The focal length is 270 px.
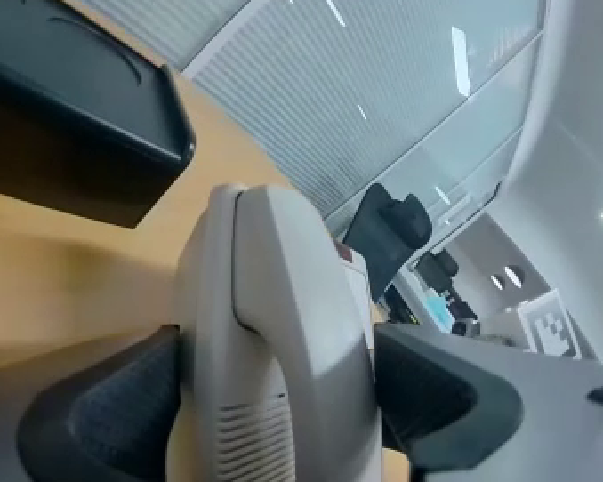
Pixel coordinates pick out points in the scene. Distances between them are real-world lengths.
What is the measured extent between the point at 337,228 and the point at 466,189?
175.8 centimetres

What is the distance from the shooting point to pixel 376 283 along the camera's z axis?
1296 millimetres

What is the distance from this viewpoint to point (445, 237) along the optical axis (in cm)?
380.0

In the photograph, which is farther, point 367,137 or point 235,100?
point 367,137

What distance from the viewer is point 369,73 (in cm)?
84.3

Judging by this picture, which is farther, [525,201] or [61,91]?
[525,201]

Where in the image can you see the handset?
[281, 353]

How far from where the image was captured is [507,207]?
3795mm

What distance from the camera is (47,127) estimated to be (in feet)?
0.283

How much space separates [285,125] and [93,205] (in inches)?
33.06

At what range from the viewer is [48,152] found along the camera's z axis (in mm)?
96

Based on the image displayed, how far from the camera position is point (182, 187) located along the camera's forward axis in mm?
259

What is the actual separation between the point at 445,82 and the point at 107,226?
1.416m

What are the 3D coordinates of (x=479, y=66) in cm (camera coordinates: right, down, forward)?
(92.6, -84.7, 105.8)

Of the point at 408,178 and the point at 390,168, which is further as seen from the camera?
the point at 408,178

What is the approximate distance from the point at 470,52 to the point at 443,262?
85.77 inches

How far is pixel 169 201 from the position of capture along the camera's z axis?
0.746 feet

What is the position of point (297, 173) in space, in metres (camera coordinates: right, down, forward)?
(-0.014, -0.291, 1.128)
